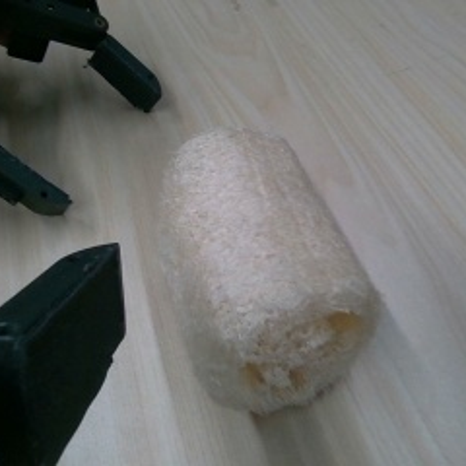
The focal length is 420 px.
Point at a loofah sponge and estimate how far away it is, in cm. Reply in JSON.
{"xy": [278, 299], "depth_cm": 11.3}
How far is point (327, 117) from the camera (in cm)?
23.9
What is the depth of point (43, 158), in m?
0.238
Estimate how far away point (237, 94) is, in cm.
25.6
